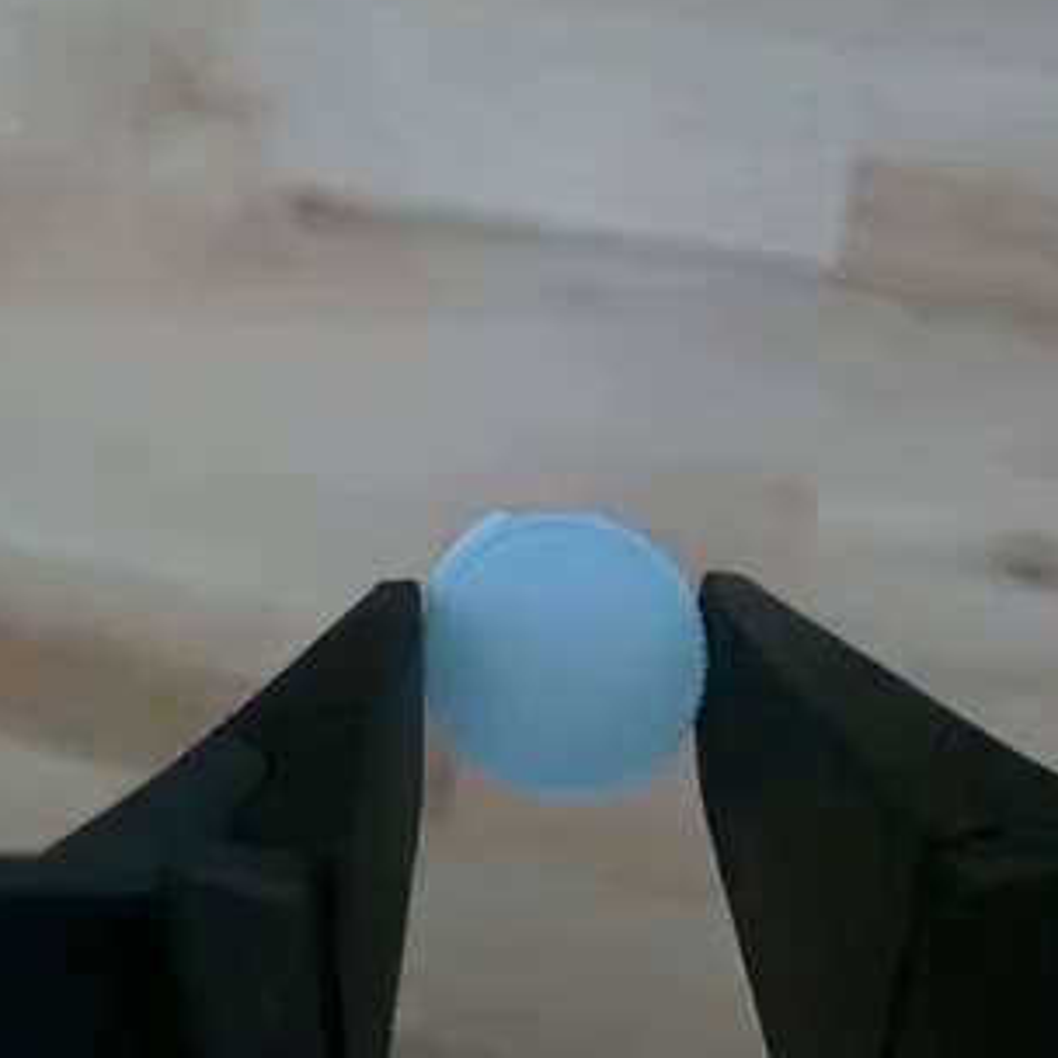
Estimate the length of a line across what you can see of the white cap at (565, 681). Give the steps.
Actual size ≈ 2.4 cm
Edge pixels: (565, 516), (565, 798)
Size in the image = 798 - 516 = 282 px
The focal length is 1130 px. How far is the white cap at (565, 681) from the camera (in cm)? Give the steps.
Distance from the camera = focal length * actual size / size in the image = 1130 * 2.4 / 282 = 9.6 cm
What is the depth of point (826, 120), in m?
0.217
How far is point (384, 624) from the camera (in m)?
0.093
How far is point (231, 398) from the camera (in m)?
0.239
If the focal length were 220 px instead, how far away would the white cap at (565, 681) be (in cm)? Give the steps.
Distance from the camera = focal length * actual size / size in the image = 220 * 2.4 / 282 = 1.9 cm
